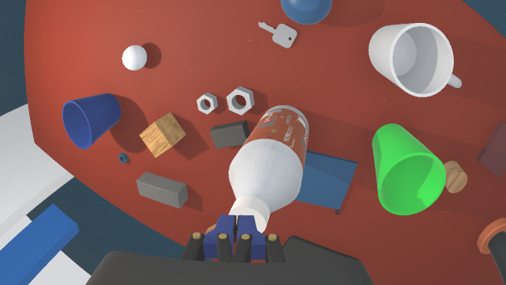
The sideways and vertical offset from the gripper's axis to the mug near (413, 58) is 210 millimeters right and 128 millimeters up.
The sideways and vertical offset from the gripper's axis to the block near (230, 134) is 21 millimeters left and 12 millimeters up.
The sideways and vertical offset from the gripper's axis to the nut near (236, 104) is 13 millimeters left and 52 millimeters up.
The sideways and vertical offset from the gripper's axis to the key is 45 millimeters right and 145 millimeters up.
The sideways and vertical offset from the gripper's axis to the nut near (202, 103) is 63 millimeters left and 53 millimeters up.
